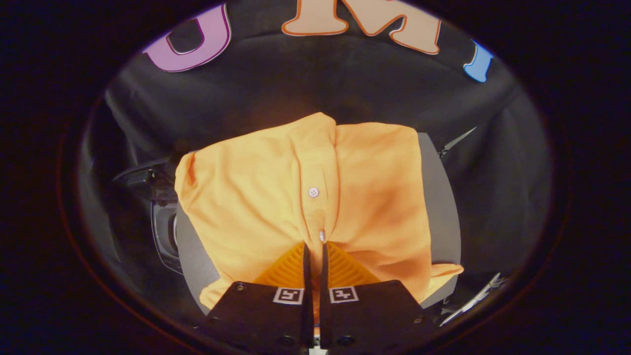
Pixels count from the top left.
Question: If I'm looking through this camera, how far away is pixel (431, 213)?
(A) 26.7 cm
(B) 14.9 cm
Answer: (B) 14.9 cm

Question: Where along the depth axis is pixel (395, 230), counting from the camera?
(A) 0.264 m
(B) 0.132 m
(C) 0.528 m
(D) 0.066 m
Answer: (B) 0.132 m

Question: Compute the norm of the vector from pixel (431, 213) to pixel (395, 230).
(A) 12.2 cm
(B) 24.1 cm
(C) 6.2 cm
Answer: (C) 6.2 cm

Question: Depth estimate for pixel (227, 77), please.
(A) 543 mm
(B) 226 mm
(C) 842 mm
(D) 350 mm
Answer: (B) 226 mm

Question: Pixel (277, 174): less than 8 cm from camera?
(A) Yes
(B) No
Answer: (B) No

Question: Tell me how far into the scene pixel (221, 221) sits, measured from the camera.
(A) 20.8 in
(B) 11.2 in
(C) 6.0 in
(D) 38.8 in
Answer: (C) 6.0 in

